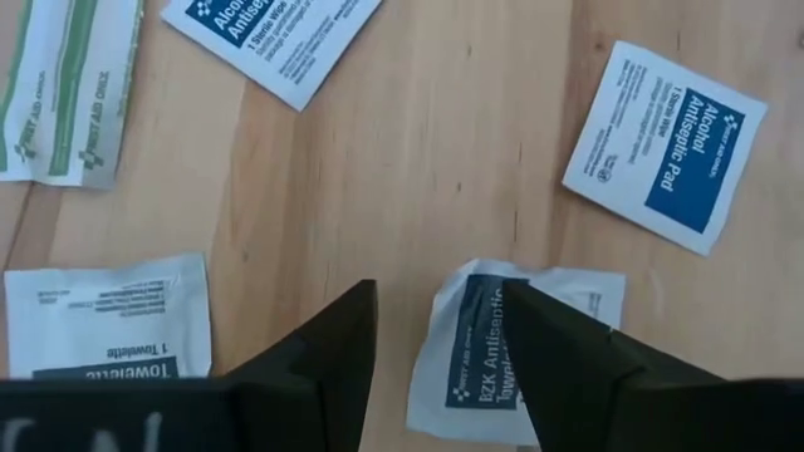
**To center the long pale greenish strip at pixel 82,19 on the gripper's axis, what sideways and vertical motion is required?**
10.4 centimeters to the left and 7.3 centimeters up

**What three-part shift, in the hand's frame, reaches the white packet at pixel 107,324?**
8.9 centimeters to the left, 0.5 centimeters down and 0.5 centimeters back

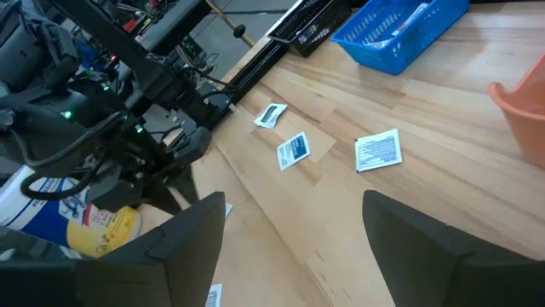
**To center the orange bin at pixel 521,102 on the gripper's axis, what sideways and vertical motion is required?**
18.3 centimeters to the right and 2.0 centimeters up

